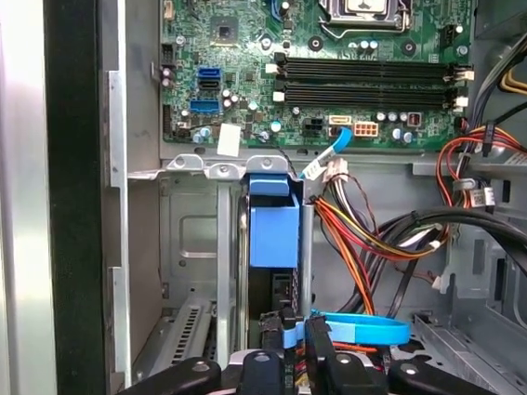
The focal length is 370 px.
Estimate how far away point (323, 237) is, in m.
0.32
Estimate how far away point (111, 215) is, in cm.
14.5
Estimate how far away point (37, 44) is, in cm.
29.8
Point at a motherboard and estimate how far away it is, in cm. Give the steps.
Location: (289, 54)
Edges: (162, 58), (467, 58)
Size in pixels = 467 - 162 = 305 px
Actual size: about 24.3 cm
Distance from the camera = focal length * actual size / size in pixels = 370 * 24.3 / 305 = 29.5 cm
